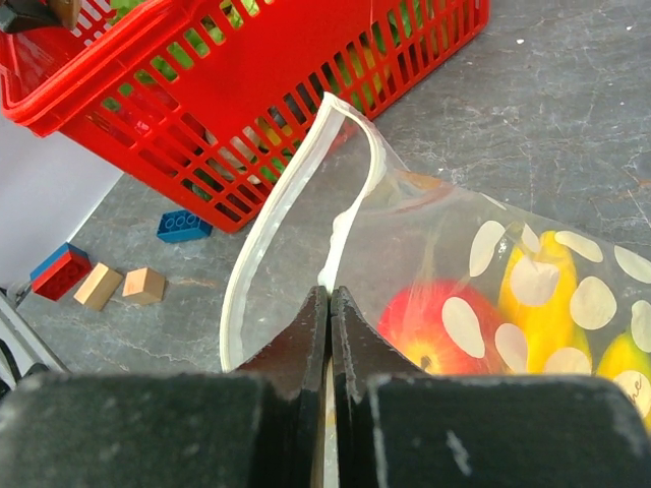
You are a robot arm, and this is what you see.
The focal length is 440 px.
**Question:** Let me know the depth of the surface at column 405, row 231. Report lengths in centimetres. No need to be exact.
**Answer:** It's about 18 cm away.

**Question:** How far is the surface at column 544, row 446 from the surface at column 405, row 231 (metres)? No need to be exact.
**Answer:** It comes to 0.15 m.

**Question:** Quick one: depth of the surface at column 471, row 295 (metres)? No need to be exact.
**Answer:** It's roughly 0.21 m from the lens.

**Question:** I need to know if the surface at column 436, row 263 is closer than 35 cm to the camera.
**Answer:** yep

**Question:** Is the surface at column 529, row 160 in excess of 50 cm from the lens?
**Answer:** nope

